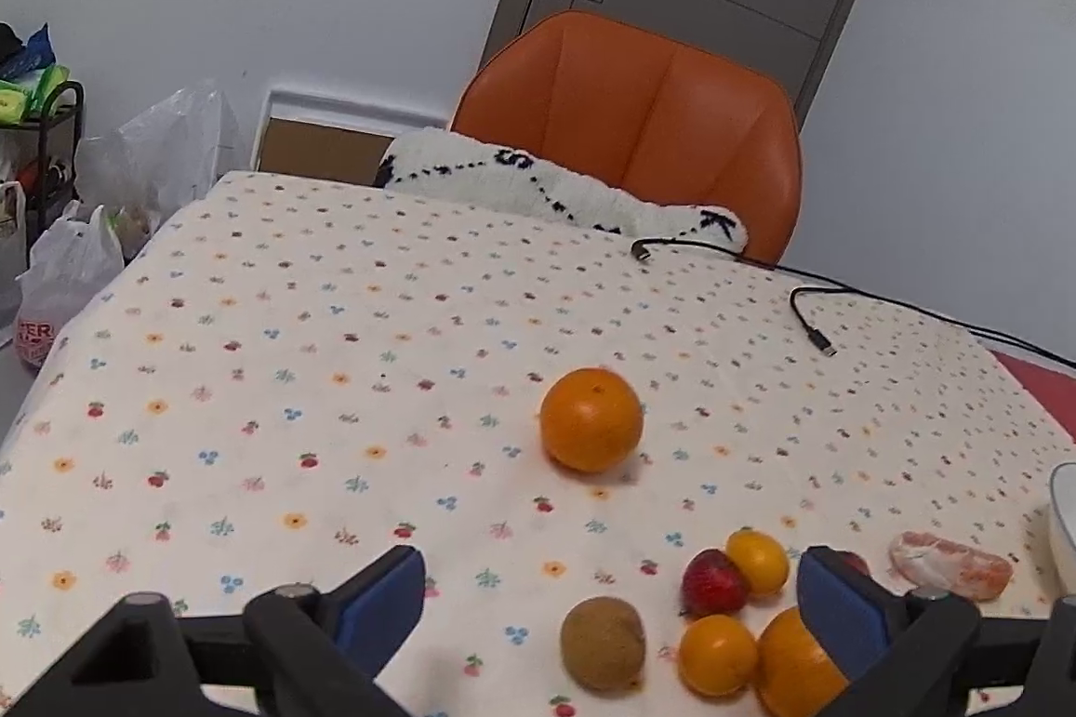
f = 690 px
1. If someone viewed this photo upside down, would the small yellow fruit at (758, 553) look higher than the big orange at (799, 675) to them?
No
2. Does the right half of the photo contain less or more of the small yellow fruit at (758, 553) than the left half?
More
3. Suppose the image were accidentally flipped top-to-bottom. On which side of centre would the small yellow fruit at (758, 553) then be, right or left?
Right
